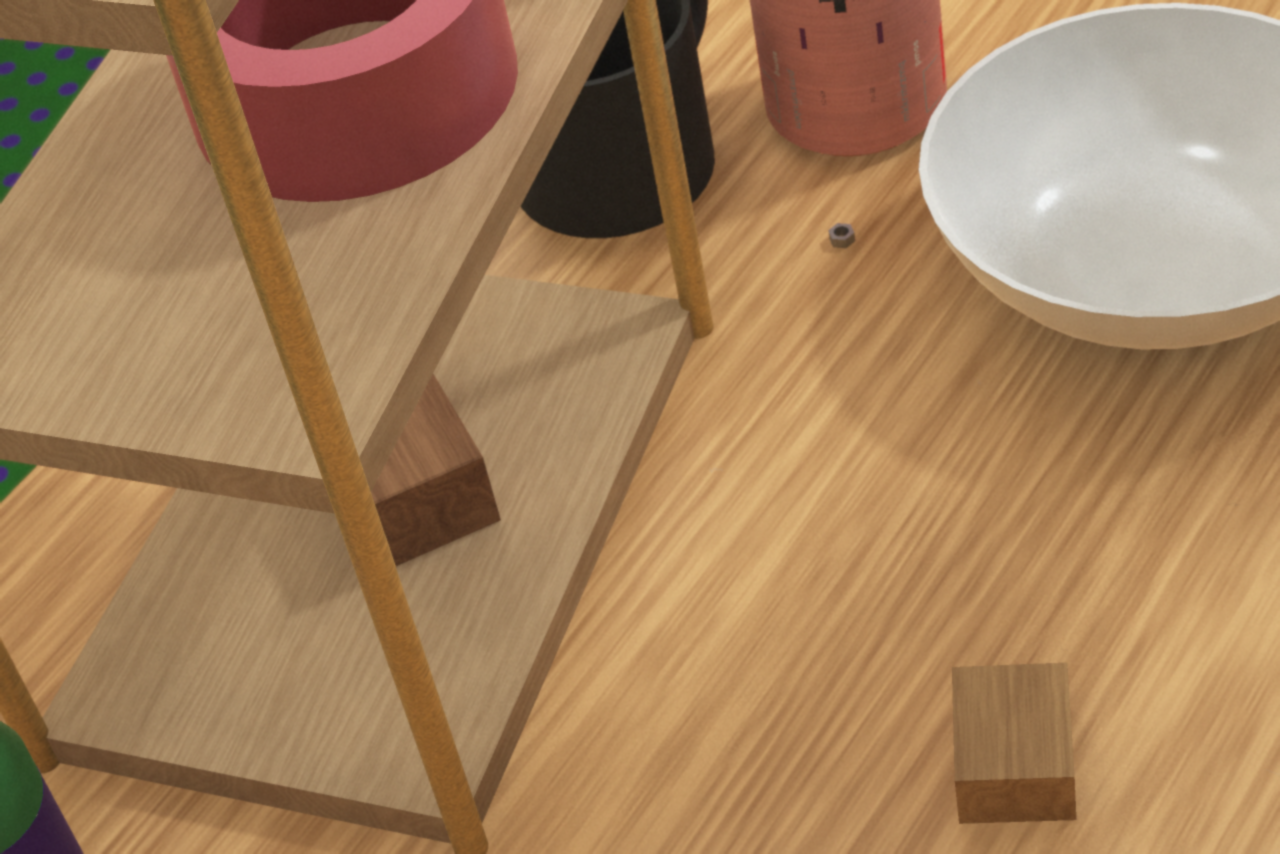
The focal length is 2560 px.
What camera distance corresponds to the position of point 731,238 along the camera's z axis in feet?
3.494

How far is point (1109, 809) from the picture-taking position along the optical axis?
2.771 ft

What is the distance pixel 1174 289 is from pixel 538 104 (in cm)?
29.2

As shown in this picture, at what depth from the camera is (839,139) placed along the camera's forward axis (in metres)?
1.076

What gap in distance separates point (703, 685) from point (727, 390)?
0.145m

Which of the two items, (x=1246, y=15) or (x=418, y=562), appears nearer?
(x=418, y=562)

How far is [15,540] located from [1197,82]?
0.509m

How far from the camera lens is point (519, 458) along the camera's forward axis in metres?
0.974

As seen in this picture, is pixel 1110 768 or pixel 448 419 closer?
pixel 1110 768

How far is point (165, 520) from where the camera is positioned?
980 millimetres

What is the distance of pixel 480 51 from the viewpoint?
32.37 inches

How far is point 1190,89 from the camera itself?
1.045 m

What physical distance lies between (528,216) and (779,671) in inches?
10.87

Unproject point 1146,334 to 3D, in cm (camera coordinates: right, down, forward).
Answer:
(18.4, -3.4, 93.0)

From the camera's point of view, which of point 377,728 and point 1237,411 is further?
point 1237,411

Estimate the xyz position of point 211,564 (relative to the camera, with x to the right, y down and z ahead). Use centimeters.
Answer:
(-16.1, 5.2, 96.0)

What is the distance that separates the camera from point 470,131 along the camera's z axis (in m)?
0.831
